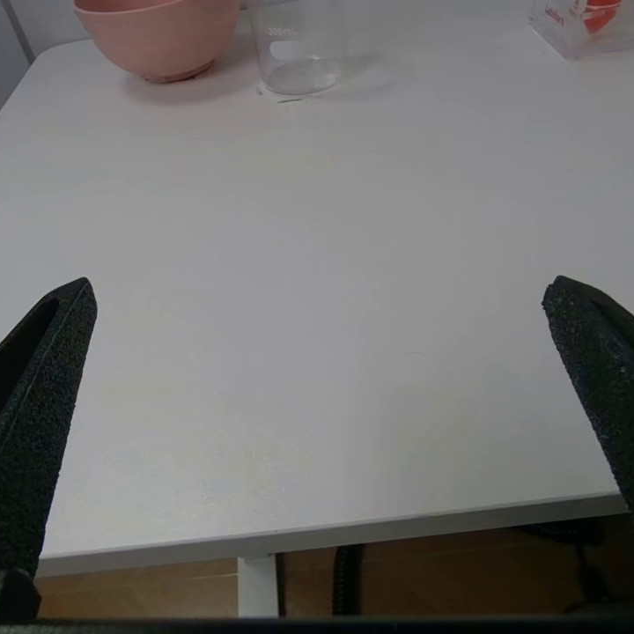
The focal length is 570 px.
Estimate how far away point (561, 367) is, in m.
0.243
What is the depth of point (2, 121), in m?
0.509
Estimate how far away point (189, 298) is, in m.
0.311
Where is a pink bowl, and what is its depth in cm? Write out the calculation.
Position in the image: (161, 38)
Endpoints: (94, 41), (230, 41)
Span in the image = 230 − 94 = 136 px
Actual span ≈ 11.5 cm
Distance = focal length × actual span ÷ span in the image = 570 × 11.5 ÷ 136 = 48.2 cm
